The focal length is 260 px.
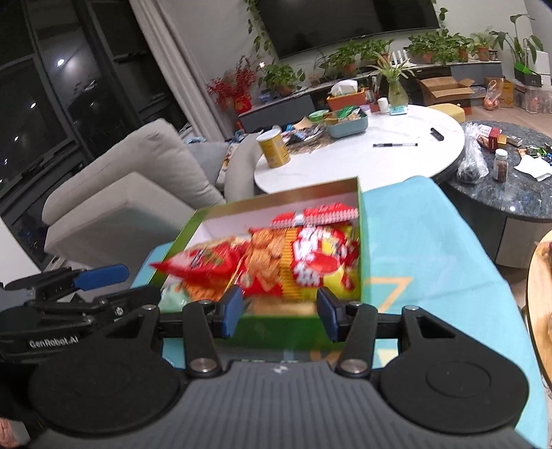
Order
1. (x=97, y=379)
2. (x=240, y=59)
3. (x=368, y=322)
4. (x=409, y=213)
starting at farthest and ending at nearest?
1. (x=240, y=59)
2. (x=409, y=213)
3. (x=368, y=322)
4. (x=97, y=379)

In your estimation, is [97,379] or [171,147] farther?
[171,147]

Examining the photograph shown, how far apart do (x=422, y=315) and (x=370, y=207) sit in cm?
31.2

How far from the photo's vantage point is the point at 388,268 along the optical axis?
274mm

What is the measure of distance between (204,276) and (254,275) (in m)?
0.057

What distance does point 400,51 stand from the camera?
1690 millimetres

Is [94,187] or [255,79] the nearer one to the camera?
[94,187]

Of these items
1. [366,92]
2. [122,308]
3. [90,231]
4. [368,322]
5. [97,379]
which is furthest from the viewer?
[366,92]

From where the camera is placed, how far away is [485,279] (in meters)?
0.203

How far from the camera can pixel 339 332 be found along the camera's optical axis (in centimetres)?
9.2

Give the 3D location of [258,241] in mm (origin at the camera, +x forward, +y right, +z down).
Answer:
(275, -22, 13)

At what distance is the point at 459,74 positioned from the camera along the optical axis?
152.4 cm

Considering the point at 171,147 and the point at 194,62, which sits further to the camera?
the point at 194,62

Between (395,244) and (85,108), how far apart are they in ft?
5.920

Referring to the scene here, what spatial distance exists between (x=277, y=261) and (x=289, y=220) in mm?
51

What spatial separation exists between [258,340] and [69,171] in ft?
4.618

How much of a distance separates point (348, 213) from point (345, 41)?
227.1 cm

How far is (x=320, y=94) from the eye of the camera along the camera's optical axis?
1.989m

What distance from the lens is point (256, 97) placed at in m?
2.167

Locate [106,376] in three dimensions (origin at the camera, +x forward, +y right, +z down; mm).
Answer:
(42, -40, 34)

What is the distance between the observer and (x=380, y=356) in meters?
0.201

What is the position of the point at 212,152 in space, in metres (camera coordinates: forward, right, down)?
(0.754, -0.207, -0.239)

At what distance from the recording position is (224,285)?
0.267m
